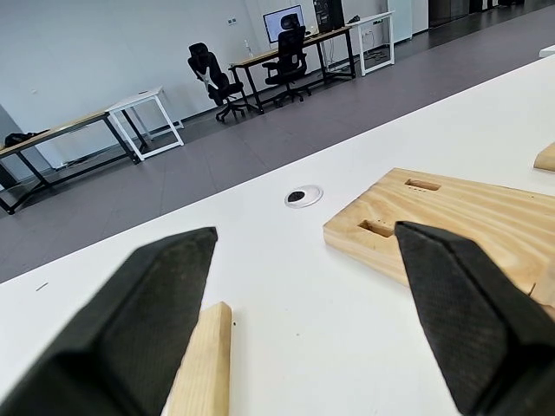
**depth of the seat board at (460, 213) relative to the short loose wooden stick at (205, 363), how much more
(Unit: metres)**
Taking the short loose wooden stick at (205, 363) as the reference, the seat board at (460, 213) is farther away by 0.036 metres.

**depth of point (229, 205) relative to point (519, 269), how much more
(Unit: metres)**
Taking point (519, 269) as the reference, point (229, 205) is farther away by 0.235 metres.

**depth of point (338, 167) relative to point (484, 263), how much more
(Unit: metres)**
Taking point (484, 263) as the reference, point (338, 167) is farther away by 0.353 metres.

**depth of point (220, 314) relative to point (300, 375), how much more
(Unit: metres)**
Taking point (300, 375) as the reference, point (220, 314) is farther away by 0.040 metres.

**Give me the range from the camera to point (322, 330). (Unit: metres)**
The camera sees point (322, 330) at a depth of 0.211 metres.

**How far are the seat board at (460, 213) and the short loose wooden stick at (205, 363) from each other? (Unit: metres)**
Measured in 3D, the distance from the seat board at (460, 213) to the short loose wooden stick at (205, 363) is 0.241 metres.

**what's the real distance point (229, 205) to point (484, 263)
(Unit: metres)**
The distance of point (229, 205) from point (484, 263) is about 0.378 metres.

